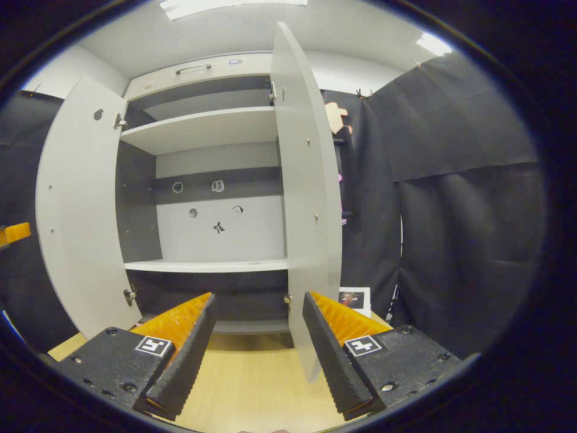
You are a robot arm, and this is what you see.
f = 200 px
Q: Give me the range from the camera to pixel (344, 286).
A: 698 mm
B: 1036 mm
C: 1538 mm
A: B
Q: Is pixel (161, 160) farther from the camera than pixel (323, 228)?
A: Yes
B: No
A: A
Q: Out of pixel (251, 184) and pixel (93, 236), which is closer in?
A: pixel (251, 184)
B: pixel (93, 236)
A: B
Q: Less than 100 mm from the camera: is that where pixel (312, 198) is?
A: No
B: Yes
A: A
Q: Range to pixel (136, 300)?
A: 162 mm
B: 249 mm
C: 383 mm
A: C
